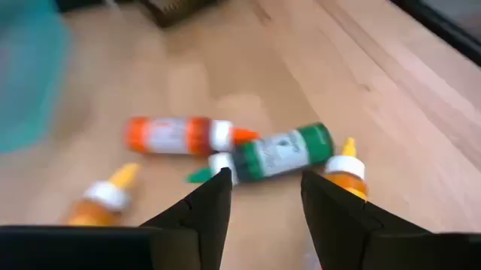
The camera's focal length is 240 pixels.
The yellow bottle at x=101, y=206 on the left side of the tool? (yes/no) Yes.
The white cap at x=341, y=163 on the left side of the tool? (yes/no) No.
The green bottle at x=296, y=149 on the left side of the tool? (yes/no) No.
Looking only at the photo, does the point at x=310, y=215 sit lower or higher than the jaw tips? Lower.
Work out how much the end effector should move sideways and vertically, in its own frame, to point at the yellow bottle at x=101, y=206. 0.121 metres to the left / 0.060 metres down.
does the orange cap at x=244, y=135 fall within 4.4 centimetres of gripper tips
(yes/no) No.
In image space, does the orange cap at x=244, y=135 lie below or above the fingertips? Above.
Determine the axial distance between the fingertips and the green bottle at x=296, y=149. 0.083 metres.
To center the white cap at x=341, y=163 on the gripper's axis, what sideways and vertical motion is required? 0.064 metres to the right / 0.025 metres down.
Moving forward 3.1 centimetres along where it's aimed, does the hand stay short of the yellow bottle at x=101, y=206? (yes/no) Yes.
